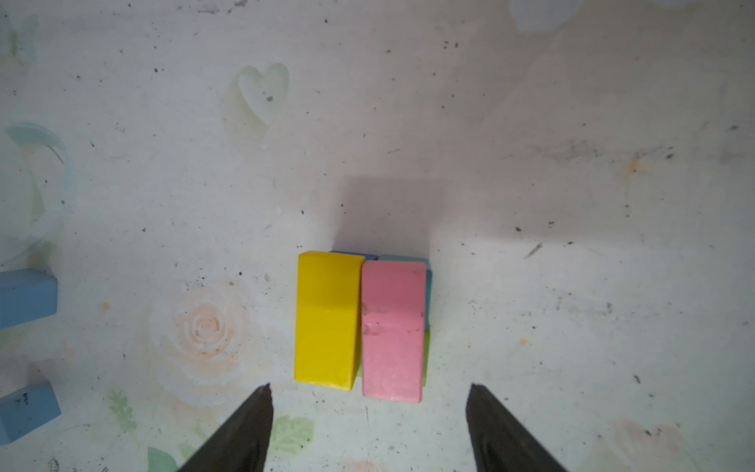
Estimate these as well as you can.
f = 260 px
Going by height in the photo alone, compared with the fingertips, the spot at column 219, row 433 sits lower.
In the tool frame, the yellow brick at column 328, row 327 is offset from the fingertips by 0.018 meters to the left, 0.000 meters up and 0.035 meters forward.
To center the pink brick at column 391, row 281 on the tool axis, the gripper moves 0.011 meters to the right and 0.023 meters up.
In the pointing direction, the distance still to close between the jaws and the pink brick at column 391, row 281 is 0.037 meters.
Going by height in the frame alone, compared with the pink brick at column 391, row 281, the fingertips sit lower.
